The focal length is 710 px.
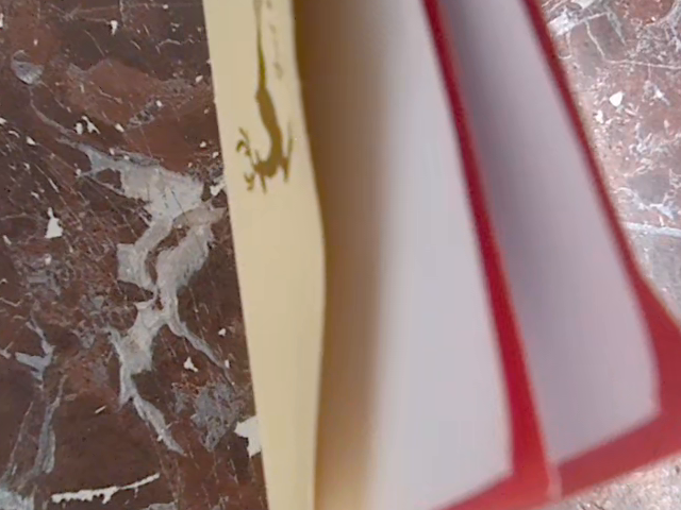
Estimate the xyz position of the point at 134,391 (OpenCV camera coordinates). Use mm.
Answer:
(-65, 40, 221)

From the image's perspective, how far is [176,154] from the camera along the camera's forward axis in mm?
236

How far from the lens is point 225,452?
0.724 ft

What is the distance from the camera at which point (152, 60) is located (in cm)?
24.1

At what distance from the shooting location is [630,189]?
24.4 centimetres

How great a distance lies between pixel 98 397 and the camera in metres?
0.220

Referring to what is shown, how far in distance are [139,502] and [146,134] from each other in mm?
110

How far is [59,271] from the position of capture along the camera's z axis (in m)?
0.226

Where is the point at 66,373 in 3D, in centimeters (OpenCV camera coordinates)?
(-8.6, 3.5, 22.1)

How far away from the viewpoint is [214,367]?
22.5cm

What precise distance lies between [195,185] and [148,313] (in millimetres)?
42

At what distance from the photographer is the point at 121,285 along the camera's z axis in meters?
0.227

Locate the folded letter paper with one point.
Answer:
(461, 187)
